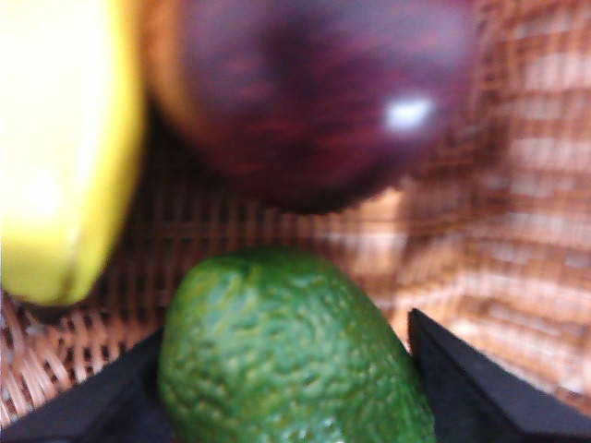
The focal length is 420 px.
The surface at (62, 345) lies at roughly 0.130 metres from the camera.
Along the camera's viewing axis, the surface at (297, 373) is 0.075 metres out.
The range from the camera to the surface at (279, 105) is 0.071 metres.
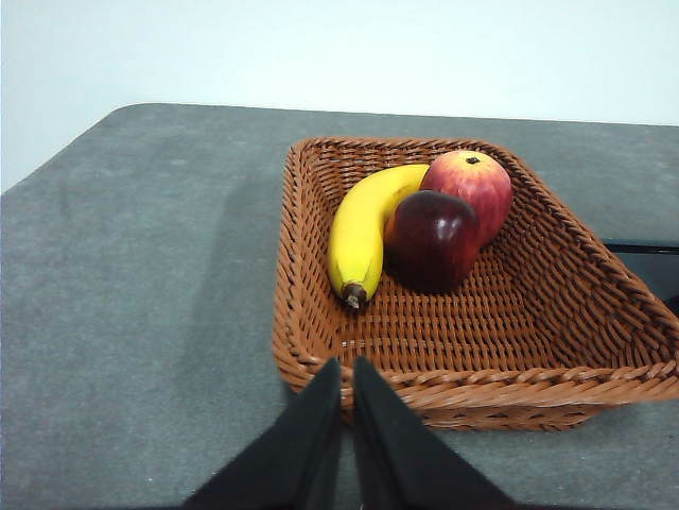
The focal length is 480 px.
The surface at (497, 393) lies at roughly 0.193 metres from the camera.
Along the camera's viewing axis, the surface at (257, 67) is 0.672 metres out.
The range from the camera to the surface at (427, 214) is 0.305 metres.
